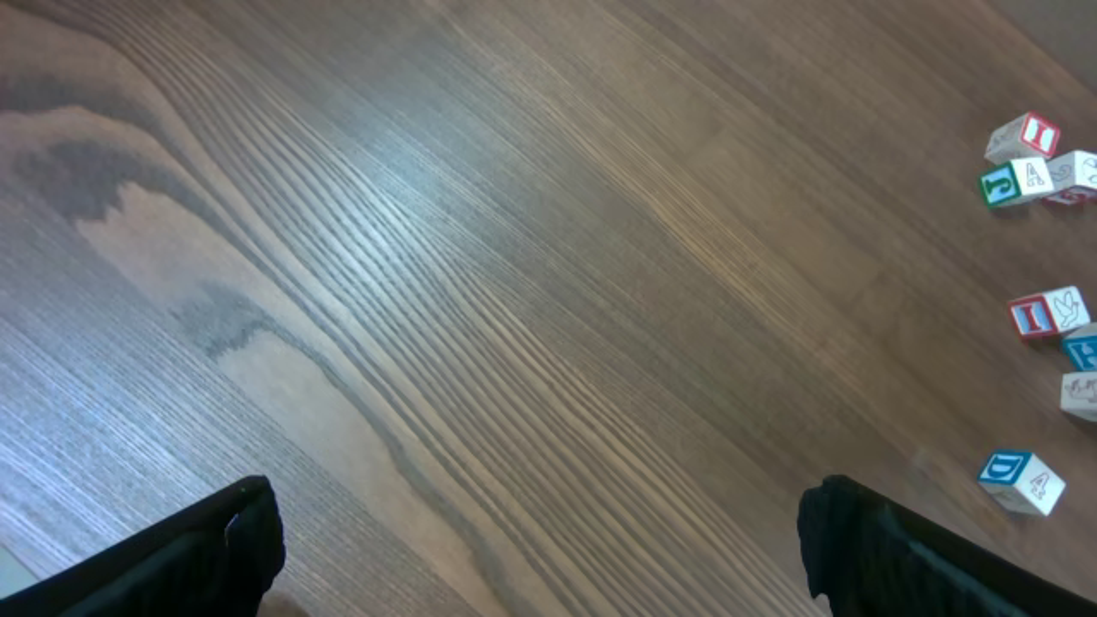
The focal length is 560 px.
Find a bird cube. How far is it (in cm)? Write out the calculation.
Position in the image: (1019, 480)
Edge pixels: (1001, 505), (1039, 461)
Apparent size = sqrt((1039 - 1001)**2 + (505 - 461)**2) = 58 px
Actual size ~ 4.0 cm
Distance from the camera = focal length * actual size / apparent size = 560 * 4.0 / 58 = 38.6 cm
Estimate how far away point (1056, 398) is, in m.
0.42
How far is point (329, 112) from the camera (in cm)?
38.1
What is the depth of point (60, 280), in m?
0.34
